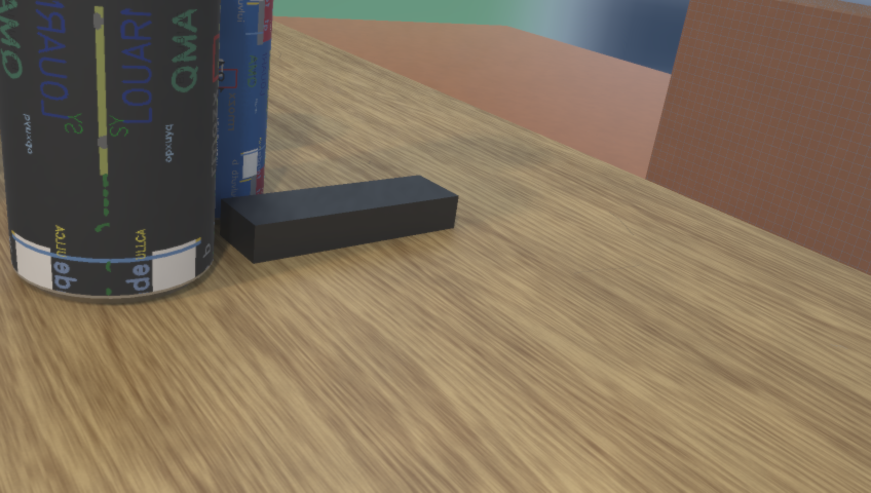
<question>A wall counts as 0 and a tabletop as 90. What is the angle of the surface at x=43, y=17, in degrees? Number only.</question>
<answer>0</answer>
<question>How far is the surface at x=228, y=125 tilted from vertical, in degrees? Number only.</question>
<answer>0</answer>
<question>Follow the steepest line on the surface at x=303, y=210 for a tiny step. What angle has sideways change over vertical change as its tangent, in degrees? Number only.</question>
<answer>90</answer>
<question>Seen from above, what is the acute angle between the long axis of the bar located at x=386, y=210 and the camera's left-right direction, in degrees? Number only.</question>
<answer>39</answer>
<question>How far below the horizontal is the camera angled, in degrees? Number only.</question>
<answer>23</answer>
